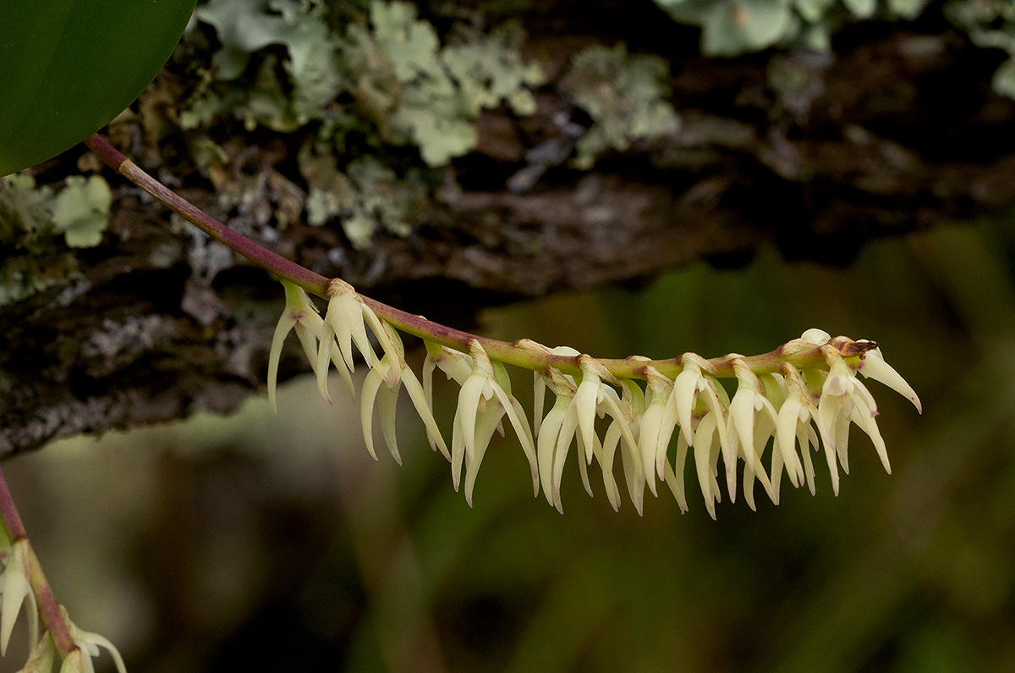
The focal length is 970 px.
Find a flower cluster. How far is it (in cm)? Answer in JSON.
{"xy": [608, 401], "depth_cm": 10.9}
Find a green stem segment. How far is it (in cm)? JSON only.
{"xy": [419, 322], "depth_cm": 11.1}
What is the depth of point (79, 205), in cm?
15.8
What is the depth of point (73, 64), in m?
0.112
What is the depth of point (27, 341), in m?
0.164
